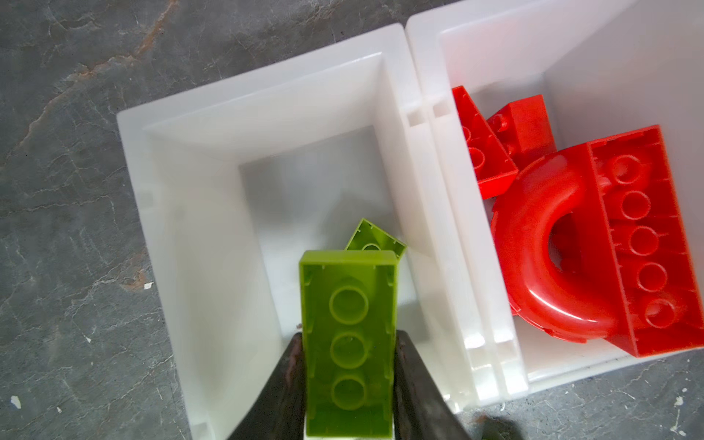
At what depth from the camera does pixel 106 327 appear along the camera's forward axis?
0.180 meters

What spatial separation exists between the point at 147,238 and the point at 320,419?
0.299 ft

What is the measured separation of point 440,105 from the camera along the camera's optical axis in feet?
0.306

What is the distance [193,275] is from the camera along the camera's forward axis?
0.344 feet

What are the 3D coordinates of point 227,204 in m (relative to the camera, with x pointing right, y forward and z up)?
(-0.074, 0.147, 0.002)

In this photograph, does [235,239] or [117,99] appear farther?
[117,99]

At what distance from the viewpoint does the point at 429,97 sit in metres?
0.093

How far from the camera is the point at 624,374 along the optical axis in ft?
0.550

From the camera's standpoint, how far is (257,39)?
0.177m

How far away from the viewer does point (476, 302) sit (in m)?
0.092

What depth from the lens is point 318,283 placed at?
0.080m

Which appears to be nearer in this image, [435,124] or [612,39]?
[435,124]

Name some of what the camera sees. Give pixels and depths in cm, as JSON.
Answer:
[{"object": "lime green lego", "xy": [348, 297], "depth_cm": 8.1}]

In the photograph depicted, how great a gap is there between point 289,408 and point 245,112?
104mm

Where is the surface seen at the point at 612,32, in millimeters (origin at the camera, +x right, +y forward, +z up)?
(133, 125, 83)

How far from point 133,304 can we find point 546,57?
31.0cm

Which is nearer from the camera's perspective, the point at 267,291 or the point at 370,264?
the point at 370,264

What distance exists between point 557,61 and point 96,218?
330 mm
